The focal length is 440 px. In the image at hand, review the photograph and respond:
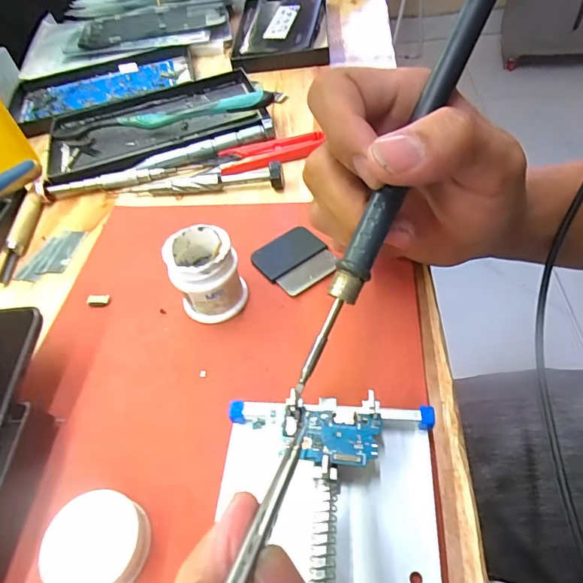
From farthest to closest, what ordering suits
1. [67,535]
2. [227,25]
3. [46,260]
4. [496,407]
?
[227,25] → [496,407] → [46,260] → [67,535]

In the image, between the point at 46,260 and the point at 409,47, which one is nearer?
the point at 46,260

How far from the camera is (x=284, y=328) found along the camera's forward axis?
8.75 inches

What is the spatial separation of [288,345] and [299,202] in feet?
0.364

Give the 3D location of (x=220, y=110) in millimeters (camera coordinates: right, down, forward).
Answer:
(-57, -145, 349)

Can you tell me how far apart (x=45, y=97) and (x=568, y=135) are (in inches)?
73.60

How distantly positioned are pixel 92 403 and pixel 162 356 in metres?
0.038

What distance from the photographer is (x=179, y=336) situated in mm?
226

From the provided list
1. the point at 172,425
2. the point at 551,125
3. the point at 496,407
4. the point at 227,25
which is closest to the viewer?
the point at 172,425

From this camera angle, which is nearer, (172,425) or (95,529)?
(95,529)

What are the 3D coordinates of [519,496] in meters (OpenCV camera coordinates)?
(0.148, 0.133, 0.284)

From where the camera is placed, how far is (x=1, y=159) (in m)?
0.339

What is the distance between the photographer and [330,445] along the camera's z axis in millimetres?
164

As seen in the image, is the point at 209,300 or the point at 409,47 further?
the point at 409,47

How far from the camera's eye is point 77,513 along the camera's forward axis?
0.161 meters

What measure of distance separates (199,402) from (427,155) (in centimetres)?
14.0

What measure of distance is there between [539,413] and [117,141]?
1.251ft

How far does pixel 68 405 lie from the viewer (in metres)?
0.207

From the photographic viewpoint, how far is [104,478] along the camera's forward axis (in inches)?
7.22

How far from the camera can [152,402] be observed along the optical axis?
20.3 cm

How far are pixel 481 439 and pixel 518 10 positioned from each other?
1.605 metres

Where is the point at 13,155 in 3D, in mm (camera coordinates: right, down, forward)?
(-217, -106, 342)

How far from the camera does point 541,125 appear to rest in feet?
5.575
